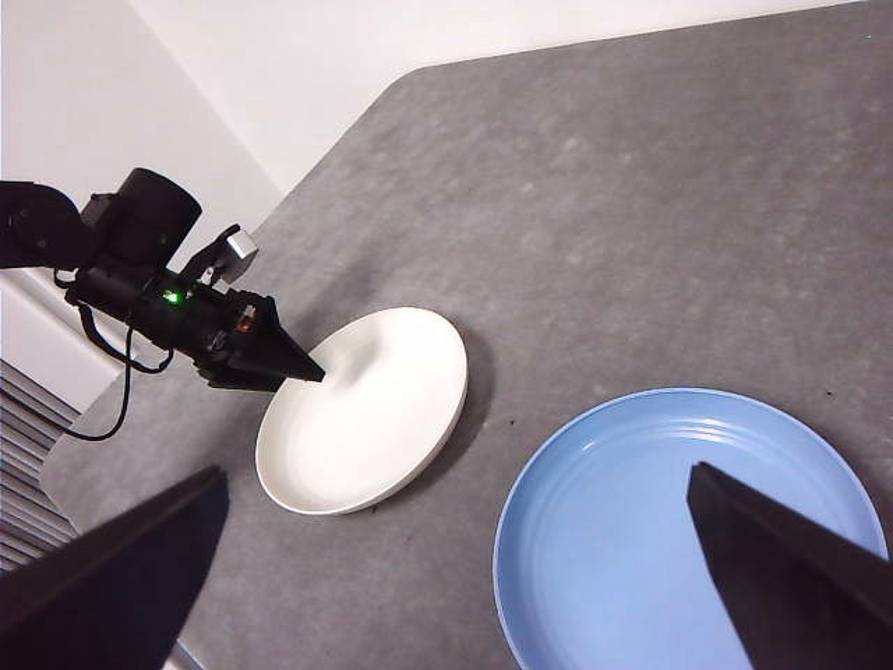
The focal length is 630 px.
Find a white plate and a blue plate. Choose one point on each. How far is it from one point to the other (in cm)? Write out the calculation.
White plate: pixel (345, 440), depth ≈ 52.6 cm
Blue plate: pixel (603, 585), depth ≈ 35.7 cm
Gap across the image ≈ 18.4 cm
Depth gap = 52.6 - 35.7 = 16.9 cm
Distance = √(gap across the image² + depth gap²) = √(18.4² + 16.9²) = 25.0 cm
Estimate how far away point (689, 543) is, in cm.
35.2
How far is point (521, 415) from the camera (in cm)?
46.4
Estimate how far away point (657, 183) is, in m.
0.562
